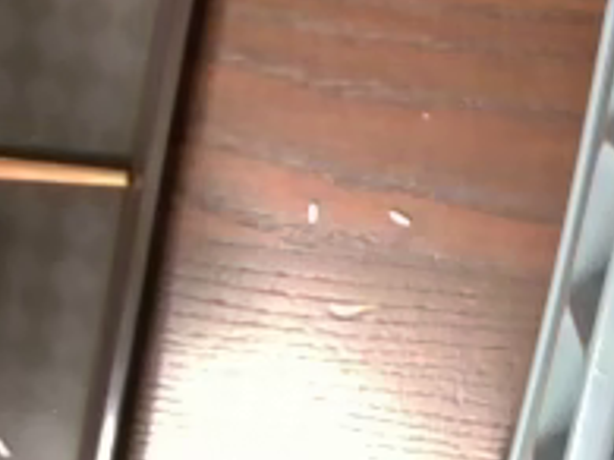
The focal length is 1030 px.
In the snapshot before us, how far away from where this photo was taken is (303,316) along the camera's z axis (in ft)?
1.031

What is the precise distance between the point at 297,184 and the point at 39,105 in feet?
0.271

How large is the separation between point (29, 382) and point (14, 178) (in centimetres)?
6.5

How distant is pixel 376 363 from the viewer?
1.025 feet

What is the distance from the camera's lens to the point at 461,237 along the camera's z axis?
0.299 metres

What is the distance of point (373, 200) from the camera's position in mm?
302

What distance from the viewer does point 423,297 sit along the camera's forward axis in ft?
1.001

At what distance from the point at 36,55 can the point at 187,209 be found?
0.065 meters

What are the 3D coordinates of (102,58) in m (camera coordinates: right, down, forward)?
(-0.061, -0.052, 0.309)

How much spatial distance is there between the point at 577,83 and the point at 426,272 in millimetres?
71

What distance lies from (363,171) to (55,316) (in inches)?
4.24

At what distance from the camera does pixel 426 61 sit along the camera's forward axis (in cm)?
29.0

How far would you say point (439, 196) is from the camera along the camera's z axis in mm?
298

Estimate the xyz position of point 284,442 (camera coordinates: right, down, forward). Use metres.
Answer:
(-0.006, 0.064, 0.324)

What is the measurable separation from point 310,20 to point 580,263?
11.2 cm

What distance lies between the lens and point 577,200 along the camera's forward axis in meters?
0.280

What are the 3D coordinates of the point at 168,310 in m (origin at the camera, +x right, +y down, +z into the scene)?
(-0.041, 0.024, 0.323)

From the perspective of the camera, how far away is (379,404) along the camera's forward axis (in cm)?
31.5
